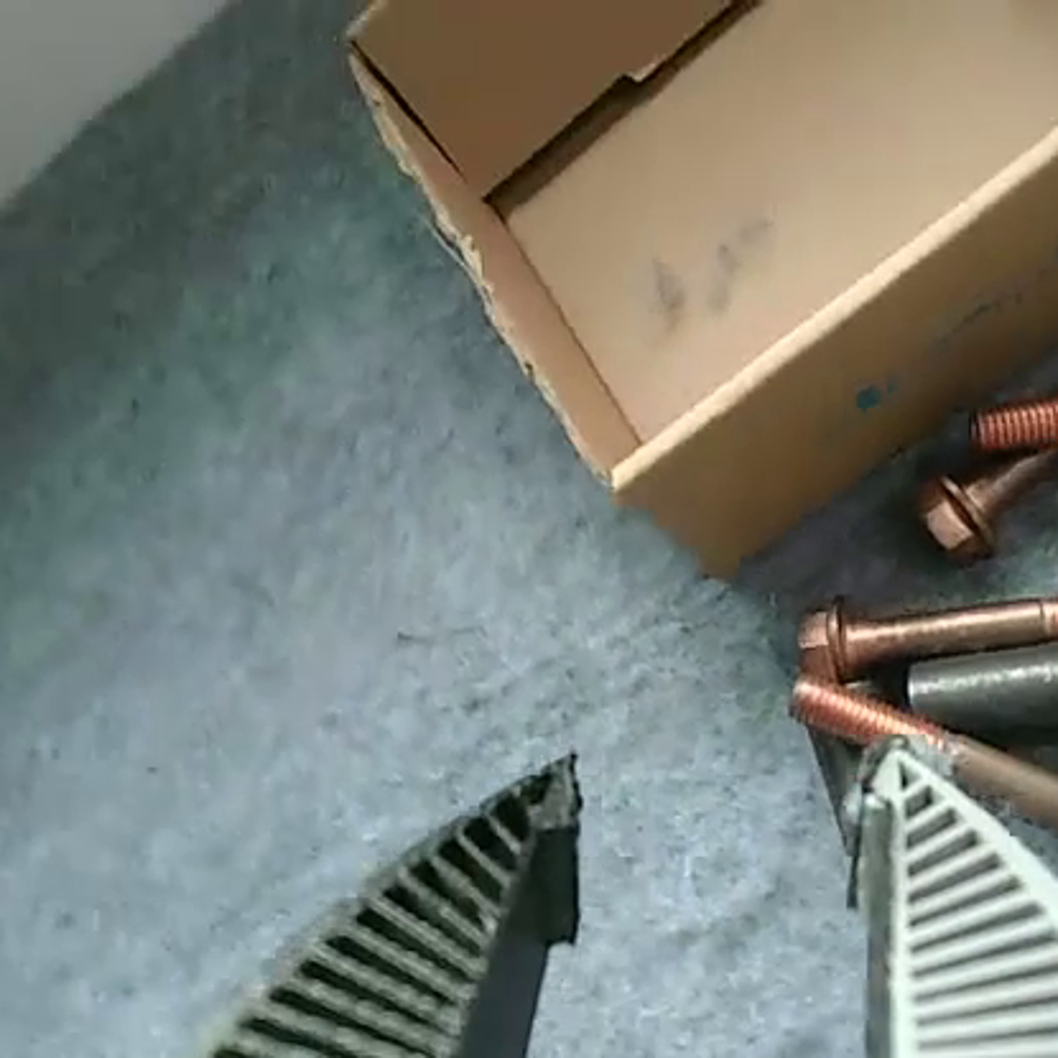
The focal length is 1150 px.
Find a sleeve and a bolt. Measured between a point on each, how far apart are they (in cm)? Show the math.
Sleeve: pixel (1010, 689), depth ≈ 20.1 cm
Bolt: pixel (1026, 794), depth ≈ 19.6 cm
Offset across the image ≈ 1.7 cm
Depth offset = 20.1 − 19.6 = 0.5 cm
Straight-line distance = √(offset across the image² + depth offset²) = √(1.7² + 0.5²) = 1.8 cm
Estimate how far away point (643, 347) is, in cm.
27.3
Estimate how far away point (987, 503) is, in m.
0.219
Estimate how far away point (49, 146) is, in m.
0.416
